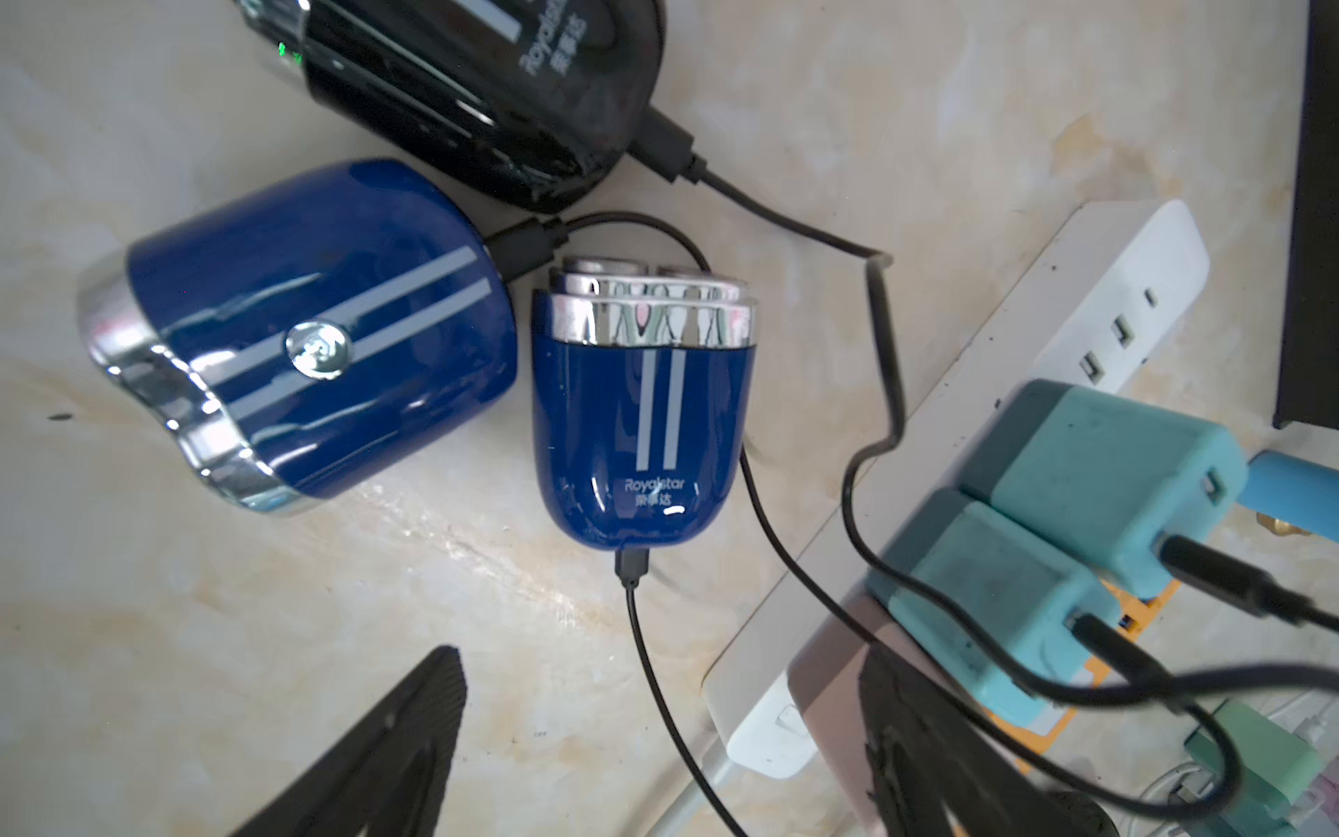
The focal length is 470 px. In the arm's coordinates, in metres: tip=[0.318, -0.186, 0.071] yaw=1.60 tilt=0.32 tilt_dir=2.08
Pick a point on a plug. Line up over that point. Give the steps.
Plug: pixel (631, 566)
Going straight down, the gripper lands at: (624, 556)
Error right in the picture ≈ 0.003 m
Error up in the picture ≈ -0.004 m
Picture right, in the arm's axes = (cos(yaw), sin(yaw)) = (cos(1.60), sin(1.60)) = (-0.029, 1.000)
Picture up, in the arm's axes = (-sin(yaw), cos(yaw)) = (-1.000, -0.029)
Move = error right × picture right + error up × picture up = 0.003 × (-0.029, 1.000) + (-0.004) × (-1.000, -0.029) = (0.004, 0.003) m
Goal = tip + move = (0.318, -0.186) + (0.004, 0.003) = (0.322, -0.183) m
Length of the move = √(0.004² + 0.003²) = 0.005 m
Lined up before moving (within 0.02 m)? 0.005 < 0.02, so yes
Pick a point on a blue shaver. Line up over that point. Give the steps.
Blue shaver: pixel (640, 435)
Going straight down, the gripper lands at: (624, 556)
Error right in the picture ≈ 0.002 m
Error up in the picture ≈ 0.039 m
Picture right, in the arm's axes = (cos(yaw), sin(yaw)) = (cos(1.60), sin(1.60)) = (-0.029, 1.000)
Picture up, in the arm's axes = (-sin(yaw), cos(yaw)) = (-1.000, -0.029)
Move = error right × picture right + error up × picture up = 0.002 × (-0.029, 1.000) + 0.039 × (-1.000, -0.029) = (-0.039, 0.001) m
Goal = tip + move = (0.318, -0.186) + (-0.039, 0.001) = (0.279, -0.185) m
Length of the move = √((-0.039)² + 0.001²) = 0.039 m
Lined up before moving (within 0.02 m)? 0.039 ≥ 0.02, so no
